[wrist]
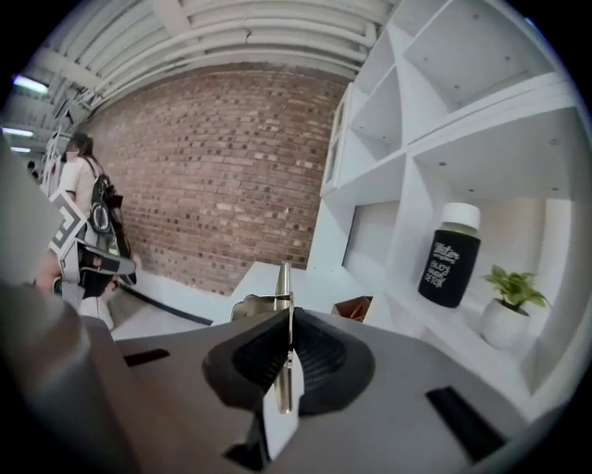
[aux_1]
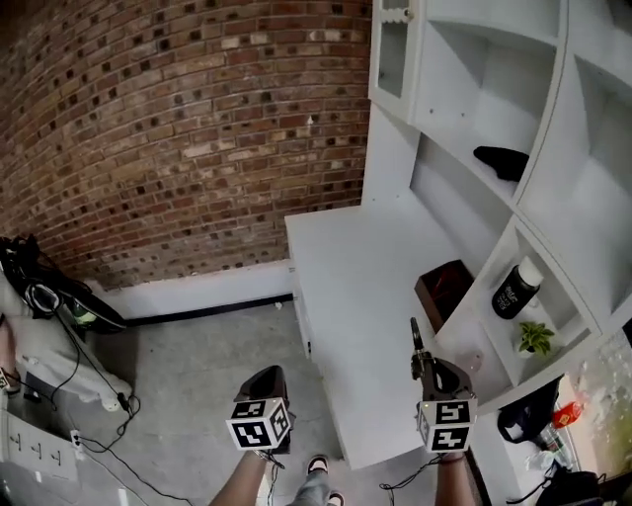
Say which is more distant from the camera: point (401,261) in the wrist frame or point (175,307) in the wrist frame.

Point (175,307) in the wrist frame.

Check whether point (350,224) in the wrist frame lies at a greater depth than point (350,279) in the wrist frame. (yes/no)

Yes.

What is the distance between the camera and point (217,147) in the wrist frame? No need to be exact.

Approx. 87 centimetres.

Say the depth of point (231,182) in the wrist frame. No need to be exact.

Approx. 93 centimetres.

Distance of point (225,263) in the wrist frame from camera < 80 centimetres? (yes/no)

No.

